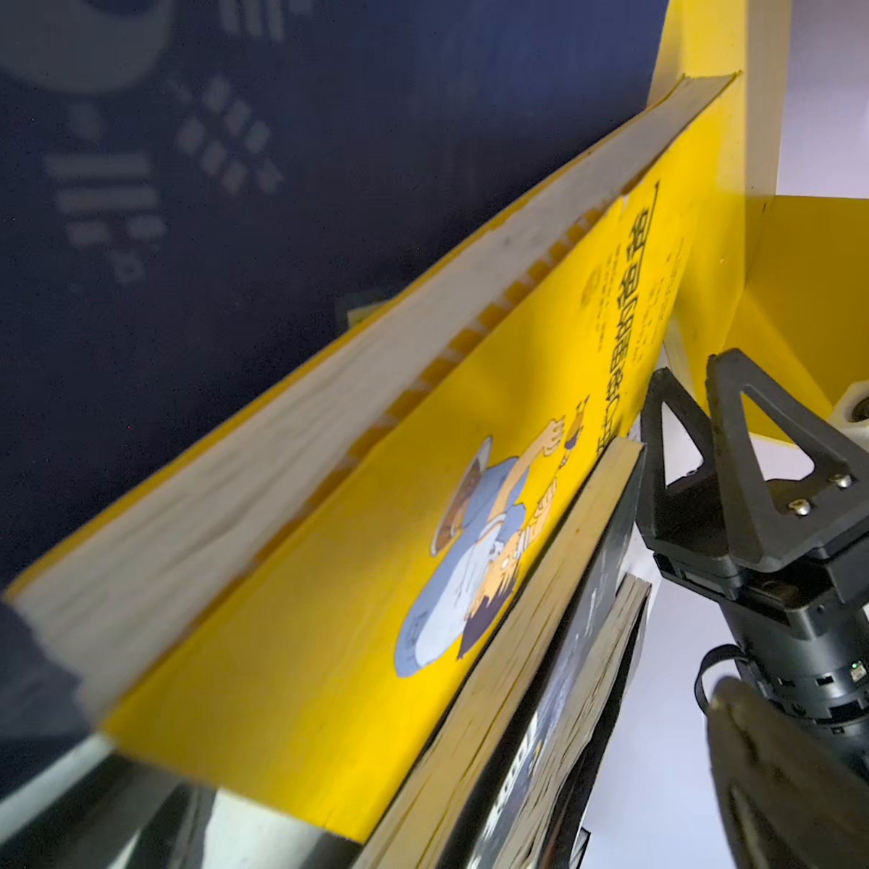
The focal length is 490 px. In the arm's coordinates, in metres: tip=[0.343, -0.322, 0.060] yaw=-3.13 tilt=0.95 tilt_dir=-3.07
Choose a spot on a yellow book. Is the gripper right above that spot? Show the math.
Yellow book: pixel (391, 564)
Going straight down, the gripper lands at: (404, 669)
Offset right in the image ≈ -0.009 m
Offset up in the image ≈ 0.034 m
Image right, in the arm's axes = (cos(yaw), sin(yaw)) = (cos(-3.13), sin(-3.13)) = (-1.000, -0.012)
Image up, in the arm's axes = (-sin(yaw), cos(yaw)) = (0.012, -1.000)
Move = offset right × image right + offset up × image up = -0.009 × (-1.000, -0.012) + 0.034 × (0.012, -1.000) = (0.009, -0.034) m
Goal = tip + move = (0.343, -0.322) + (0.009, -0.034) = (0.352, -0.356) m
Distance to move = √(0.009² + (-0.034)²) = 0.035 m
Lined up (within 0.02 m)? 0.035 ≥ 0.02, so no
